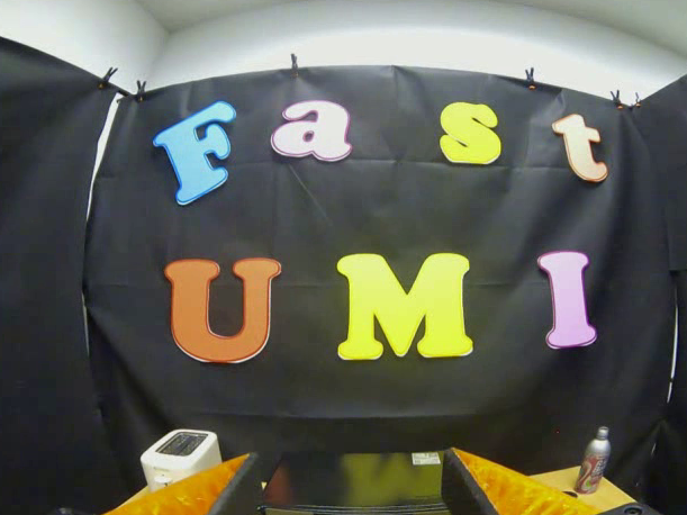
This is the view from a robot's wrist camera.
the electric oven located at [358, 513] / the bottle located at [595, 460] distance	512 mm
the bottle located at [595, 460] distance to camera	468 mm
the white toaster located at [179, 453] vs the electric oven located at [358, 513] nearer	the electric oven
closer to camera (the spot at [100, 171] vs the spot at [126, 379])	the spot at [126, 379]
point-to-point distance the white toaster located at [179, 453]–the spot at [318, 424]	346 mm
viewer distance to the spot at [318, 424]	762 mm
